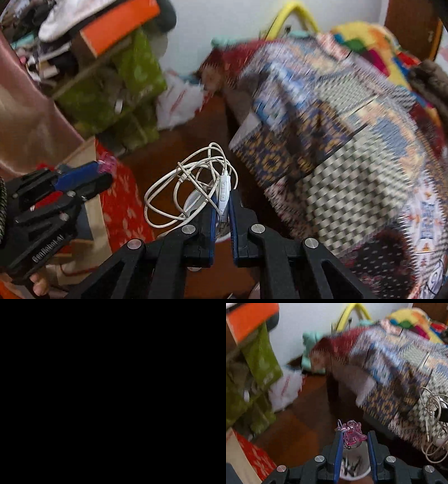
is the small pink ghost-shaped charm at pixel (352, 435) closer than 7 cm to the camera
No
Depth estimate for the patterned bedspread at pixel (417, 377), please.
Approximately 36.8 cm
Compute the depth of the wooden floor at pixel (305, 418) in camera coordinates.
Approximately 79.9 cm
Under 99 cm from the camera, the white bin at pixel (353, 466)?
Yes
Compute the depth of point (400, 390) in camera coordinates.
Approximately 39.7 cm
